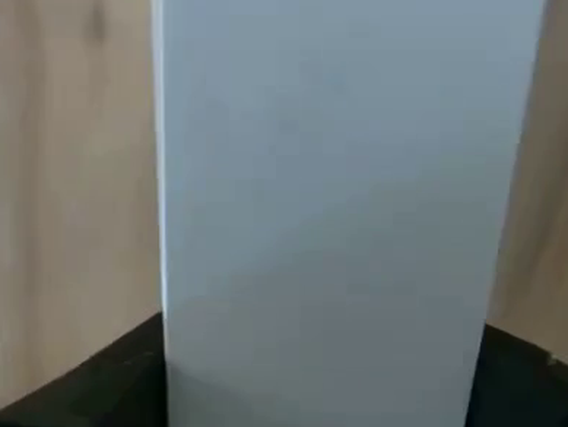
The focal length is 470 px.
farther-by the spot at 155,190 vs the cover located at 340,187: 63 millimetres
the spot at 291,133 ↔ the cover located at 340,187 distance: 10 millimetres
the spot at 510,416 ↔ the spot at 413,334 distance: 17 millimetres
depth of the spot at 413,334: 72 millimetres
the spot at 291,133 z distance from camera: 64 millimetres
